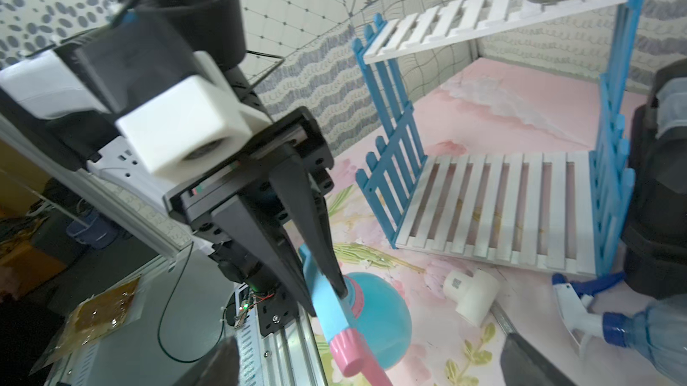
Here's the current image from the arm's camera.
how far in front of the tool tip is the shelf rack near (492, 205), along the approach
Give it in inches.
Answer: Close to 13.6 in.
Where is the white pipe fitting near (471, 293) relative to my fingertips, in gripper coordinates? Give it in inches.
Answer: Using the gripper's own axes, the move from the fingertips to the white pipe fitting near (471, 293) is 5.2 in to the right, 7.4 in down and 8.3 in forward.
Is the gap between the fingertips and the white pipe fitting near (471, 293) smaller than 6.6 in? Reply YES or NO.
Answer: NO
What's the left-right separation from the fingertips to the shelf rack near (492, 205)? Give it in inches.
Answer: Roughly 7.9 in to the right.
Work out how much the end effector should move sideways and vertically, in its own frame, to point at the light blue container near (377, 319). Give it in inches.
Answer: Move the gripper 0.2 in to the right and 2.7 in down.
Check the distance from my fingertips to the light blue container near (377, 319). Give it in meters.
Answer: About 0.098 m straight-line.
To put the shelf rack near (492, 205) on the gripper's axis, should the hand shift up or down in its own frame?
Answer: To aim directly at the shelf rack near (492, 205), the end effector must shift, in its own frame, down.
